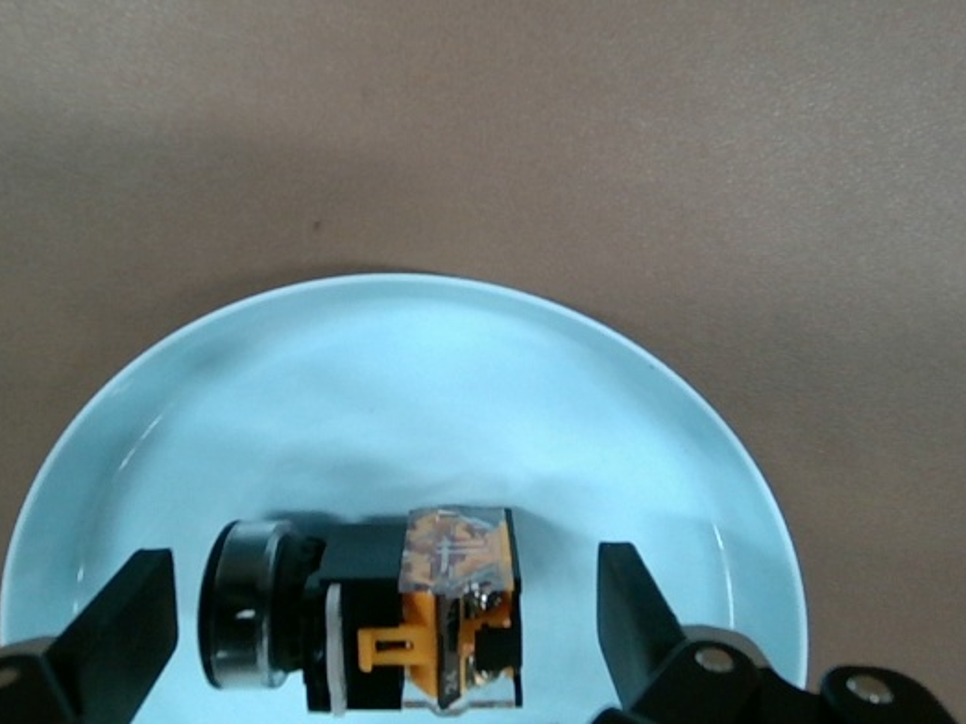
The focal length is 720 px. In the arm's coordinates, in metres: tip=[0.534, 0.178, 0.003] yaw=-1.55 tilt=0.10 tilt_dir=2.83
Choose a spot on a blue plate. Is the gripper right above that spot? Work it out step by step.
Blue plate: at (396, 374)
Going straight down, the gripper lands at: (391, 559)
Gap right in the image ≈ 0.001 m
Gap up in the image ≈ 0.039 m
Image right, in the arm's axes = (cos(yaw), sin(yaw)) = (cos(-1.55), sin(-1.55)) = (0.021, -1.000)
Image up, in the arm's axes = (-sin(yaw), cos(yaw)) = (1.000, 0.021)
Move = gap right × image right + gap up × image up = 0.001 × (0.021, -1.000) + 0.039 × (1.000, 0.021) = (0.039, 0.000) m
Target = tip + move = (0.534, 0.178) + (0.039, 0.000) = (0.573, 0.178) m
Distance to move = √(0.039² + 0.000²) = 0.039 m
Lined up (within 0.02 m)? 0.039 ≥ 0.02, so no
